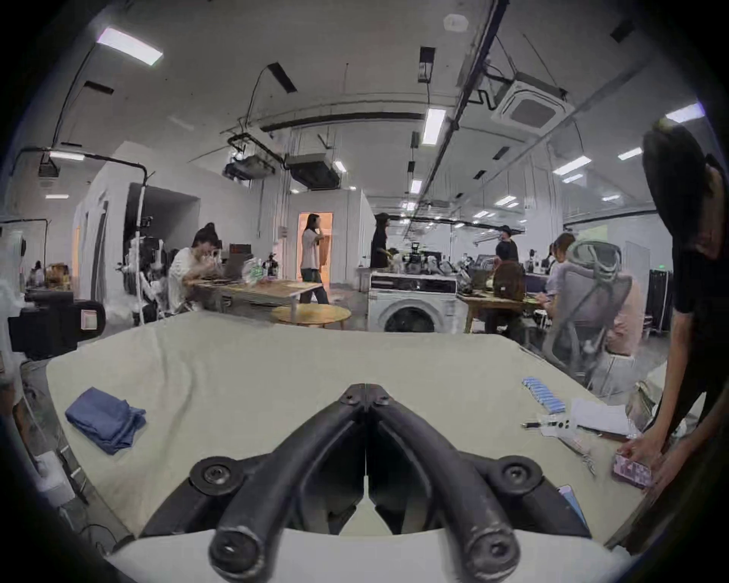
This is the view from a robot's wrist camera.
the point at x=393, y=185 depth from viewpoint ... 7.5 meters
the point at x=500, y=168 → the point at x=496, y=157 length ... 0.4 meters
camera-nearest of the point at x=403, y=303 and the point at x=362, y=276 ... the point at x=403, y=303
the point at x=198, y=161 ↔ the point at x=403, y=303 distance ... 7.4 meters
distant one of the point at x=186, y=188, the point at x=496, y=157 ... the point at x=496, y=157
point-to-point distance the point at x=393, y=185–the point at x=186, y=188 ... 6.8 meters
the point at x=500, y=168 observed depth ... 6.0 meters
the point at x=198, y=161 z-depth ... 4.5 meters
